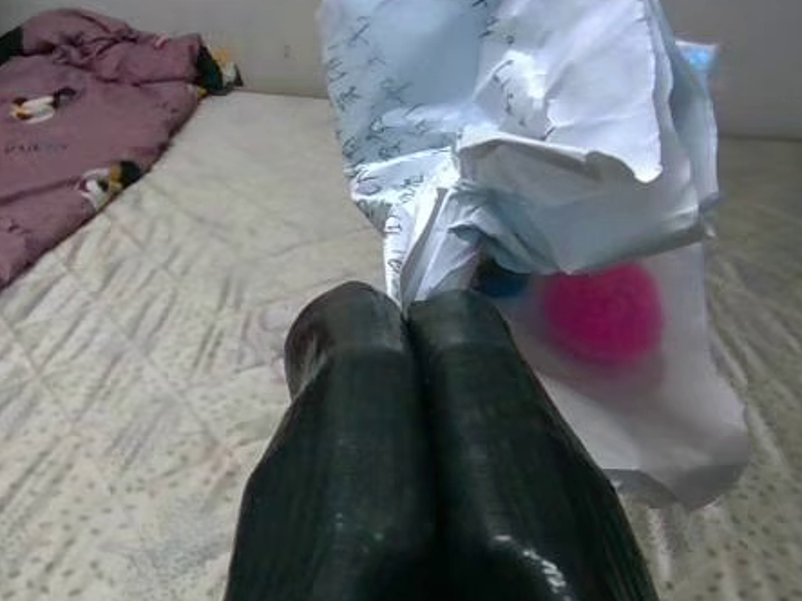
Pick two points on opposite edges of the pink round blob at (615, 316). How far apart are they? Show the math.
Physical size ≈ 1.9 cm
Opposite edges: (545, 327), (661, 309)
Apparent size = √((661 − 545)² + (327 − 309)²) = 117 px
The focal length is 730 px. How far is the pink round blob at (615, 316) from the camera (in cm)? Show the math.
Distance from the camera = focal length × physical size ÷ apparent size = 730 × 1.9 ÷ 117 = 11.9 cm
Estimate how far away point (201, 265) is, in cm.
88.3
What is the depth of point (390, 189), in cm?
13.8
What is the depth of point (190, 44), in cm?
134.7
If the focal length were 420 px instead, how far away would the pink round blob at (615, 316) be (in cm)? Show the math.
Distance from the camera = focal length × physical size ÷ apparent size = 420 × 1.9 ÷ 117 = 6.8 cm
